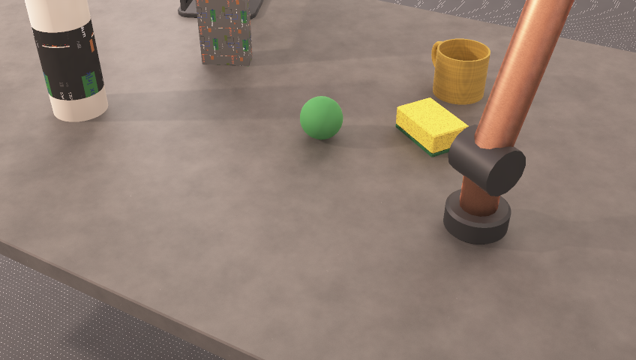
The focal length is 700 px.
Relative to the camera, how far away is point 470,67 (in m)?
1.132

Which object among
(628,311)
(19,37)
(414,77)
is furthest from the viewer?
(19,37)

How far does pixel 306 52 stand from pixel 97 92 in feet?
1.344

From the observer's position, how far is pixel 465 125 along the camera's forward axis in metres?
1.046

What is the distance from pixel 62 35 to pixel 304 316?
1.897 feet

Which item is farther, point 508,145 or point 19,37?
point 19,37

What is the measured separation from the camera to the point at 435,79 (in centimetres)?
118.6

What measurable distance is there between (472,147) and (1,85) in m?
0.848

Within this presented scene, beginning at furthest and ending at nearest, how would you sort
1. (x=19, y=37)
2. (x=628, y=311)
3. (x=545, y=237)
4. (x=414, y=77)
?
(x=19, y=37) → (x=414, y=77) → (x=545, y=237) → (x=628, y=311)

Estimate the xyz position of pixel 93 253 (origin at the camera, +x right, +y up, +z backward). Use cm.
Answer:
(-28.1, -9.2, -87.0)

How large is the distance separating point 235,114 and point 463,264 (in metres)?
0.477

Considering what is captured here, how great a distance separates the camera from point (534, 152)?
1.056 metres

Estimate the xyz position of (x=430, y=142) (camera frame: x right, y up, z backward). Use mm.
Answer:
(167, 55, -1036)

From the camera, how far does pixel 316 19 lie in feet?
4.794

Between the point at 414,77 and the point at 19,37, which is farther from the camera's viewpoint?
the point at 19,37

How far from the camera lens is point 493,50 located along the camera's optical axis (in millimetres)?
1341

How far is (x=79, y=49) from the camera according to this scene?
3.486ft

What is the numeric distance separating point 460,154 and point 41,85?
2.536 ft

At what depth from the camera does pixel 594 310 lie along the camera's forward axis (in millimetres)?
795

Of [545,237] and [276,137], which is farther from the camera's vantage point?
[276,137]

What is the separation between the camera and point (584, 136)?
3.588 feet

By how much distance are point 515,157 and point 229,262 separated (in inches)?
14.51

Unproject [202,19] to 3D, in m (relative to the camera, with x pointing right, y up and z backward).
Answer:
(-0.207, 0.286, -1.240)
